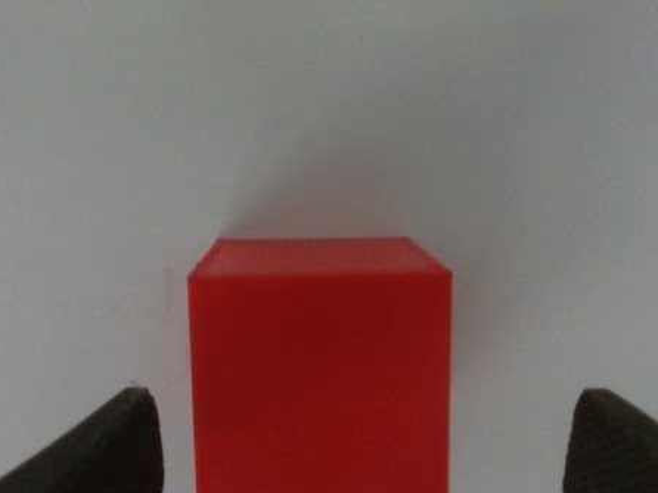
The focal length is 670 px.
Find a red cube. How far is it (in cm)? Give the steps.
Position in the image: (320, 380)
Edge pixels: (193, 386), (451, 376)
Size in the image = √((451 − 193)² + (386 − 376)²) = 258 px
Physical size ≈ 4.8 cm
Depth = focal length × physical size ÷ size in the image = 670 × 4.8 ÷ 258 = 12.5 cm
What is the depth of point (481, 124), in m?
0.163
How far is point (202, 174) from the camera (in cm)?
16.2
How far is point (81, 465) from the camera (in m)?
0.088
